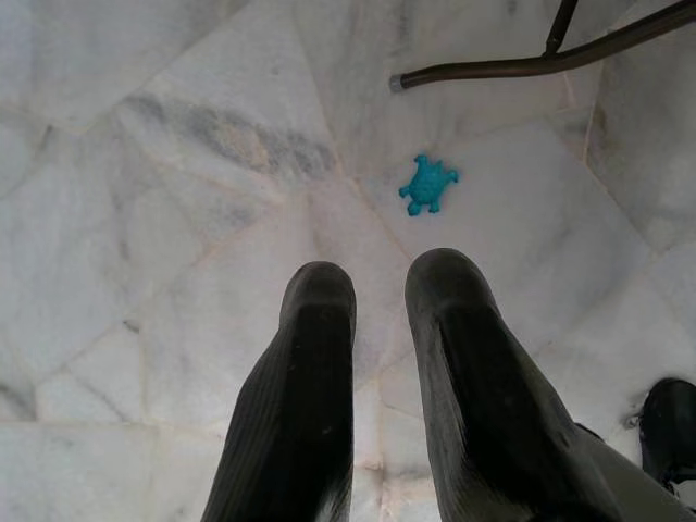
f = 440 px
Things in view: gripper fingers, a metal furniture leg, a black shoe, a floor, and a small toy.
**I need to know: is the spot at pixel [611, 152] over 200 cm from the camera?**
No

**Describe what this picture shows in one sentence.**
Two black gripper fingers point toward a small blue-green turtle on a pale, marble-like floor, with a curved metal furniture leg at the top right and part of a black shoe at the lower right.

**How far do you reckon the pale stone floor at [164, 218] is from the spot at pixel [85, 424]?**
Around 37.9 cm, point to point.

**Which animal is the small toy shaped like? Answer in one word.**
Turtle

